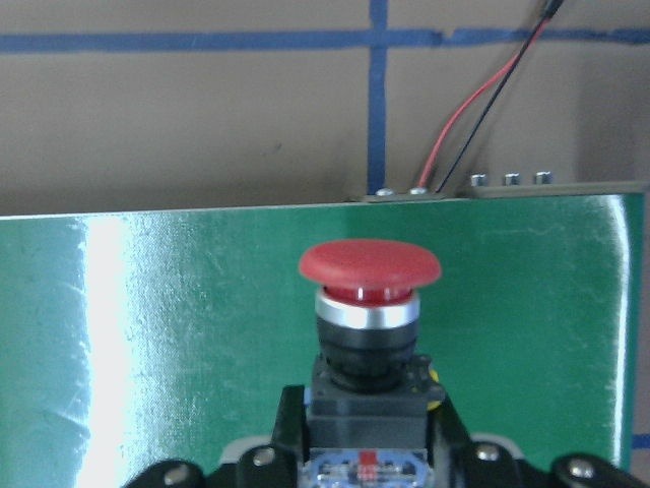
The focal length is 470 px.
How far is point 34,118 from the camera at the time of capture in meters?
0.263

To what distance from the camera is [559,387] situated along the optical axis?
21.5 cm

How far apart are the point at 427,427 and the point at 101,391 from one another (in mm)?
148

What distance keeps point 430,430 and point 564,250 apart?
4.44 inches

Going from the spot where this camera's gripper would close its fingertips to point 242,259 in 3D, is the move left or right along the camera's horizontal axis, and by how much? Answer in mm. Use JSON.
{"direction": "left", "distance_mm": 49}

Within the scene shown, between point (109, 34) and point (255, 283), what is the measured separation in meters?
0.167

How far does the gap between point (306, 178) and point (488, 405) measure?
0.150 metres

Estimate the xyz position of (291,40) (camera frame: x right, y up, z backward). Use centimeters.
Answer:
(-1.9, 11.3, -26.1)

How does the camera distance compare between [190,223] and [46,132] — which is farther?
[46,132]

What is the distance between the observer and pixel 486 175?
0.272 meters

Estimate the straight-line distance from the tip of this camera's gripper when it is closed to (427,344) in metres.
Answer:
0.063

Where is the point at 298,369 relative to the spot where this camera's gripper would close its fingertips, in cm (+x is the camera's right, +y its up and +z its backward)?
(-2.5, 0.2, -5.1)

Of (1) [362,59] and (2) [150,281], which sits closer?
(2) [150,281]

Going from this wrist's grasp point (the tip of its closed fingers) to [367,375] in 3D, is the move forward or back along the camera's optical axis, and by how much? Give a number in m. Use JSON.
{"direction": "back", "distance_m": 0.019}

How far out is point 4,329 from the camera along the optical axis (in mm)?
206

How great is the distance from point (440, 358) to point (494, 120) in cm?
14.1

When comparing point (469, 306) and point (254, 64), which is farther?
point (254, 64)

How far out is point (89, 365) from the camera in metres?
0.208

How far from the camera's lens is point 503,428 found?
0.709 ft

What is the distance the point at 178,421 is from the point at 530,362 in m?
0.161

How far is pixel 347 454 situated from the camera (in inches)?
5.54

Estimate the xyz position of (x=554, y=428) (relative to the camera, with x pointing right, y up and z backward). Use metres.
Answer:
(0.104, -0.085, -0.217)

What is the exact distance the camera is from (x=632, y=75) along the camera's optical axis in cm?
26.7

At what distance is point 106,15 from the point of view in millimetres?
257

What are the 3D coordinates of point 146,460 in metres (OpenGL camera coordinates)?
(-0.081, -0.097, -0.213)
